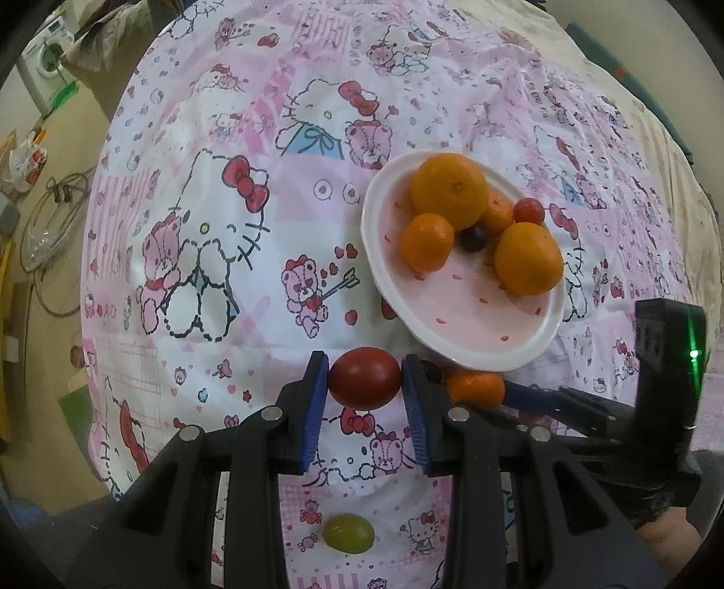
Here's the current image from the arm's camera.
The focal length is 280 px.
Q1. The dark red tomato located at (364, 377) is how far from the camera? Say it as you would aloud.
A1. Eleven centimetres

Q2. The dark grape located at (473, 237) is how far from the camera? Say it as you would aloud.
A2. Twenty-two centimetres

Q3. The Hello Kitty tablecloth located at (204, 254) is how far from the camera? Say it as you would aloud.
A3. Fifteen centimetres

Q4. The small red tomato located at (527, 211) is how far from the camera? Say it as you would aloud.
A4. Twenty-one centimetres

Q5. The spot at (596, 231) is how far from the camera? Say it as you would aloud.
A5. Twenty-six centimetres

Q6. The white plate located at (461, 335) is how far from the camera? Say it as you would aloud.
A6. Nineteen centimetres

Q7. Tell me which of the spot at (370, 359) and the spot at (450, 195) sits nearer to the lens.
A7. The spot at (370, 359)

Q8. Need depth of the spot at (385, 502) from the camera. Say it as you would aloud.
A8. Fifteen centimetres

